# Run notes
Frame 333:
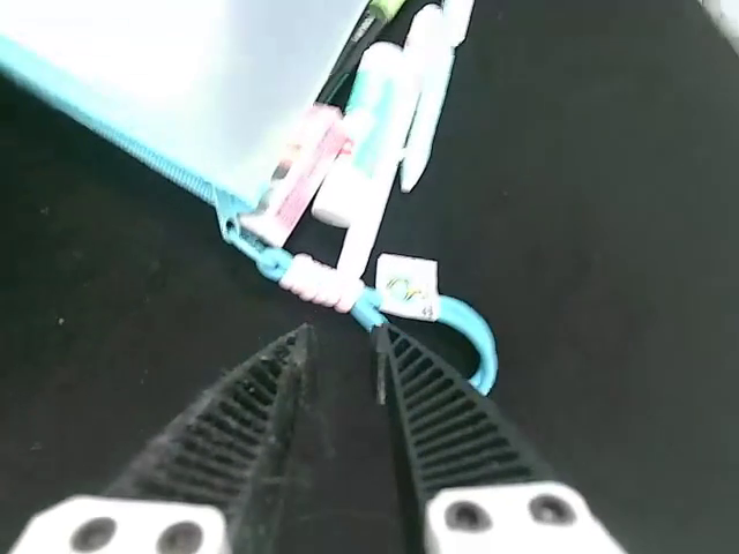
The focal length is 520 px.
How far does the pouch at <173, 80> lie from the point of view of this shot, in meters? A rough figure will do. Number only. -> 0.21
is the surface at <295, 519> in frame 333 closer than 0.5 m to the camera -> yes
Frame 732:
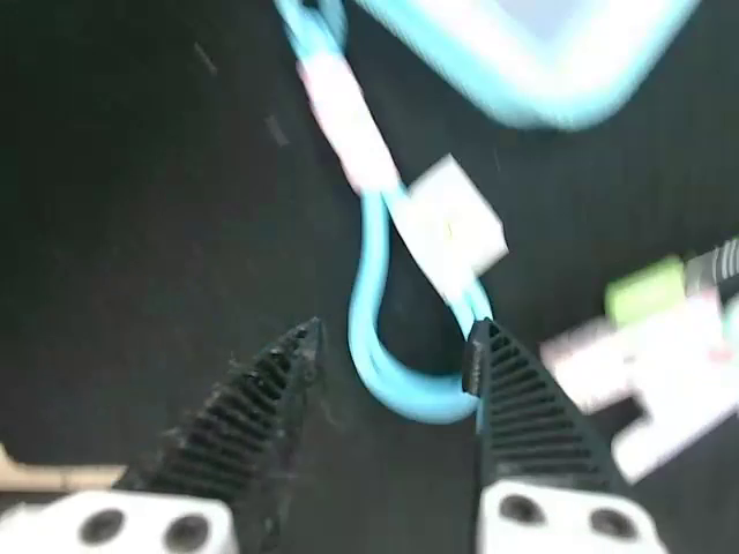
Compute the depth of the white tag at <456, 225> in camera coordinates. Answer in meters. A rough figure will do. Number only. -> 0.18
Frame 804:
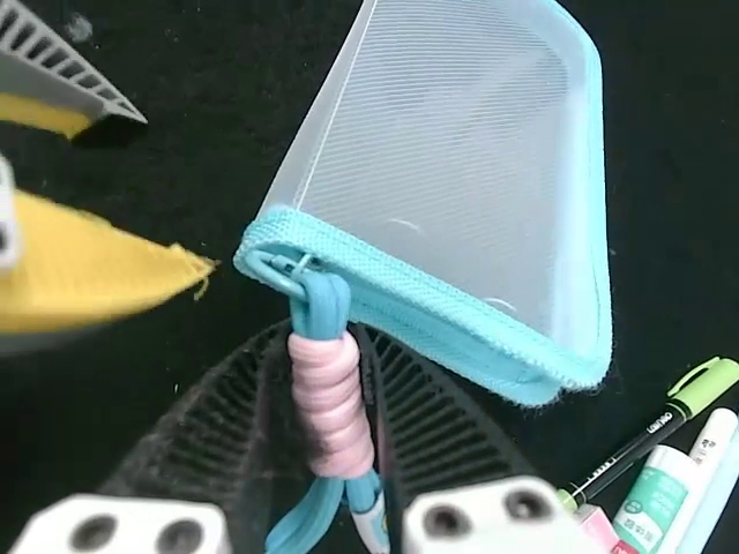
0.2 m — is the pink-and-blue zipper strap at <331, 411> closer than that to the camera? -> yes
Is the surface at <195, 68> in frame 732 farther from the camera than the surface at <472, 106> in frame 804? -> no
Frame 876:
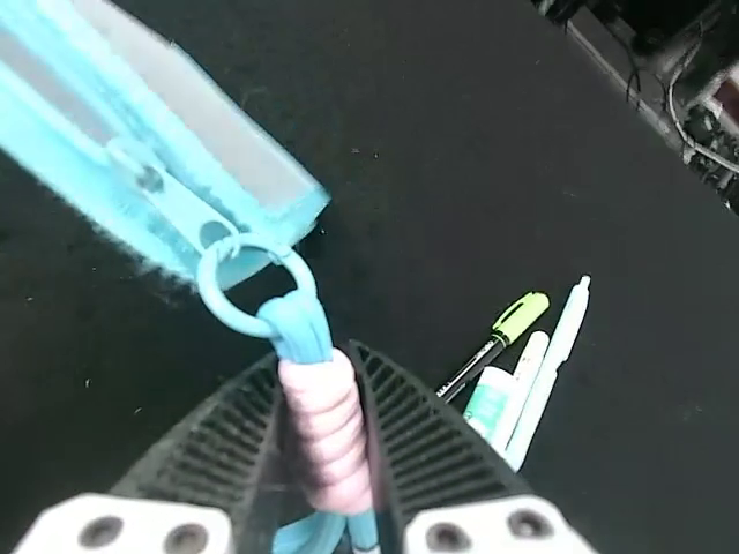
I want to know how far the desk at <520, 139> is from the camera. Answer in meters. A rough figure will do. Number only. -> 0.36
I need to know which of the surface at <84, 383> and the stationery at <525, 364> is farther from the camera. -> stationery at <525, 364>
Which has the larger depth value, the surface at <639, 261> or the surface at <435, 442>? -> surface at <639, 261>
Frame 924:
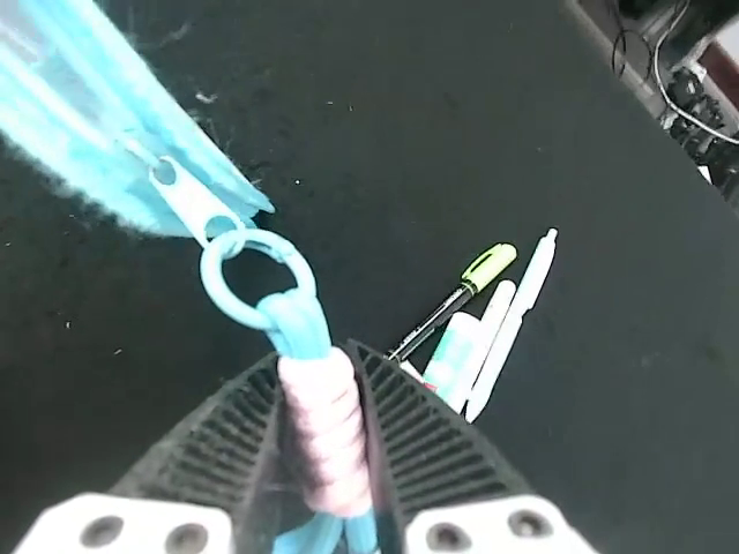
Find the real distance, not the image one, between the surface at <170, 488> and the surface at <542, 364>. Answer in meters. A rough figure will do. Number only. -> 0.30
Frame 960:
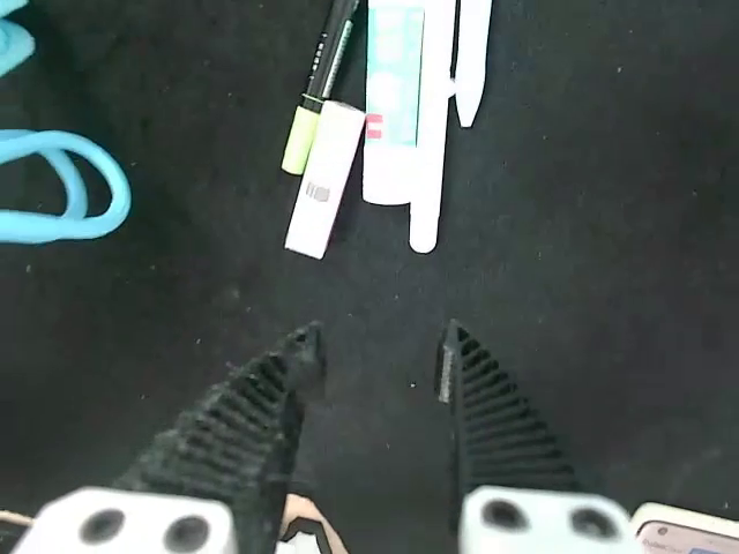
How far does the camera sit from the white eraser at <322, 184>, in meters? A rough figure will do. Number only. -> 0.21
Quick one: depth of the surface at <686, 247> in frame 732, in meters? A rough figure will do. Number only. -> 0.19
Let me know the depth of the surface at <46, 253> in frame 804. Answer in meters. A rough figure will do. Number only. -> 0.09
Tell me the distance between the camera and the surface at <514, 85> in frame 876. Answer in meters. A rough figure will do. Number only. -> 0.37
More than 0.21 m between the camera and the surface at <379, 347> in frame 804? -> no
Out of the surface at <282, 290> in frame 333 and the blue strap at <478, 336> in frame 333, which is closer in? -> surface at <282, 290> in frame 333
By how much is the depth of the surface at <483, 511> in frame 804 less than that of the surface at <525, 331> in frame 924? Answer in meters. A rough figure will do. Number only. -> 0.26
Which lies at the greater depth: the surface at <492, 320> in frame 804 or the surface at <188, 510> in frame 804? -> surface at <492, 320> in frame 804
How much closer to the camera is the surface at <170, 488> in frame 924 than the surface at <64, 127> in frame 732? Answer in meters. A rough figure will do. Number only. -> 0.08
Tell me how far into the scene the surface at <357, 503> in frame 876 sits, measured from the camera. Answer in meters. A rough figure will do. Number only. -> 0.12
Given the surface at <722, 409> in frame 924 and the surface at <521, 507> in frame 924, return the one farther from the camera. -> surface at <722, 409> in frame 924
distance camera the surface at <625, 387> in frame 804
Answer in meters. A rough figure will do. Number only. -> 0.25
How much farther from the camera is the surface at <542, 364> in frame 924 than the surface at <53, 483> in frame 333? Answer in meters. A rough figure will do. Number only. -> 0.16
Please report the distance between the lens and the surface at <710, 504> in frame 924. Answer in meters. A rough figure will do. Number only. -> 0.36
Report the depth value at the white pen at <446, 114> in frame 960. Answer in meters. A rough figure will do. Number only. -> 0.21
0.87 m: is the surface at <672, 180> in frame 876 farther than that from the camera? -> no
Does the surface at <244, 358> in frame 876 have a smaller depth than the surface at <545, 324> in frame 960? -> no
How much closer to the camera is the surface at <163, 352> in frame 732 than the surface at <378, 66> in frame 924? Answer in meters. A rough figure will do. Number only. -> 0.16
